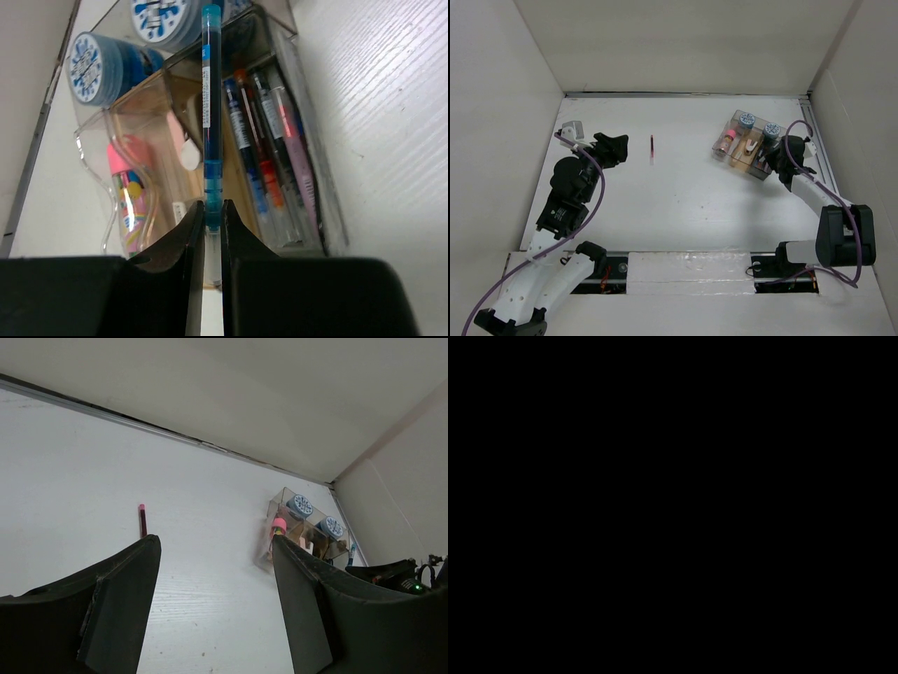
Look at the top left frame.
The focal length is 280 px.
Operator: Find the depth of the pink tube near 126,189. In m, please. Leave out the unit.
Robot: 0.280
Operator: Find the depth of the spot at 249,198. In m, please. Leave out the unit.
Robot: 0.235
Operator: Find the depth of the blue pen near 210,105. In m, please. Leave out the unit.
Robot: 0.137
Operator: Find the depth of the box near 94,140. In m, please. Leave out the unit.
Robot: 0.296
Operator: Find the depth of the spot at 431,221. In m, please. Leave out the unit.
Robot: 0.165
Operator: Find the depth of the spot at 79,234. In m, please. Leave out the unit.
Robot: 0.451
